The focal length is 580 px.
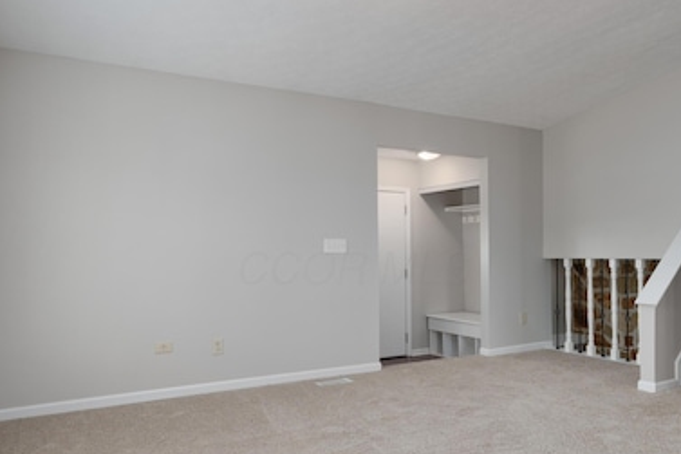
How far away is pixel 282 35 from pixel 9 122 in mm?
1776

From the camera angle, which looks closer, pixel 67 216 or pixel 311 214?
pixel 67 216

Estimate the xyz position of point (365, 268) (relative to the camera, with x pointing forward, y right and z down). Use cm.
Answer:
(488, 22, 36)

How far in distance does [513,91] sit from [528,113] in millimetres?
612

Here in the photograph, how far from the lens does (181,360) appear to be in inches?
161

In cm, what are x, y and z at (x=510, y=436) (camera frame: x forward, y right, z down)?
(307, 94, 115)

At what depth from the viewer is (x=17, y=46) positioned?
12.0ft

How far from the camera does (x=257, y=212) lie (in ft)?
14.5

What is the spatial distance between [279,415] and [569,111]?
3.94m

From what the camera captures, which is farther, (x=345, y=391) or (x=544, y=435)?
(x=345, y=391)

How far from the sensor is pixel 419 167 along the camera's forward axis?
6897 millimetres

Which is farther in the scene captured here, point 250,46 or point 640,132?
point 640,132

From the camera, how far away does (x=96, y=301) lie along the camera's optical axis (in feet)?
12.6

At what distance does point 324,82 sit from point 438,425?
2663 mm

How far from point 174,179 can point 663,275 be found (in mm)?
3621

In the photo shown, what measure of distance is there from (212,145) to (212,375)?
5.51 ft

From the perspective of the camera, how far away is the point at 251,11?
3462 millimetres

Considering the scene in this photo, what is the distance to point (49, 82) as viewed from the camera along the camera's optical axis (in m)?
3.79

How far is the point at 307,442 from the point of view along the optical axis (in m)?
3.05

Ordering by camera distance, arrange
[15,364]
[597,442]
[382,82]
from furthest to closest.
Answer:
[382,82]
[15,364]
[597,442]

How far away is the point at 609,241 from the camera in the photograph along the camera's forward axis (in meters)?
5.23

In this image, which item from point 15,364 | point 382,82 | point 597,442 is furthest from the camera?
point 382,82

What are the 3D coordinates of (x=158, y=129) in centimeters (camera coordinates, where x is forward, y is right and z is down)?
(409, -126, -67)
